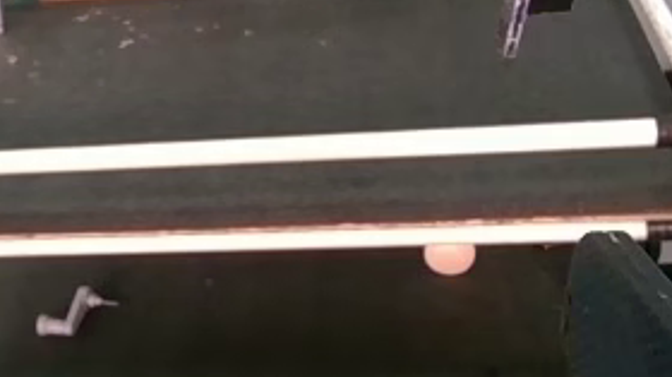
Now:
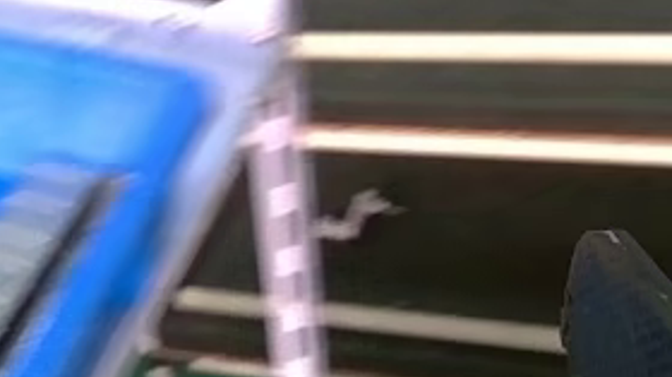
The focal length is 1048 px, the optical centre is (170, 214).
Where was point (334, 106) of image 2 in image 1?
[26, 217]
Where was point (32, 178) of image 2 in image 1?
out of view
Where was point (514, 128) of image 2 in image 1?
[183, 226]
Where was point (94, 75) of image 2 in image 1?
out of view
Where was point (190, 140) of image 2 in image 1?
out of view
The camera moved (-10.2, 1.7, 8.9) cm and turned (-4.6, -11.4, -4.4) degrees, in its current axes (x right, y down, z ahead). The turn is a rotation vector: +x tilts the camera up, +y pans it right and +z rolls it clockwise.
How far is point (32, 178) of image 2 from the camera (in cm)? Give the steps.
In image 1: out of view, so can't triangulate
Estimated depth: about 47.5 cm
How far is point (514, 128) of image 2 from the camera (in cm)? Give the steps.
In image 1: (183, 226)
Lens distortion: small
Corrected for the turn = (183, 226) rotated by (4.6, 11.4, 4.4) degrees = (397, 150)
Parallax in x = 397 - 514 = -117 px
Pixels from centre = 397 - 170 = 227 px
Depth = (focal length * move right - pixels from centre * move ahead) / parallax = (1048 * (-10.2) - 227 * 8.9) / (-117) = (-10689.6 - 2020.3) / (-117) = -12709.9 / (-117) = 108.6 cm
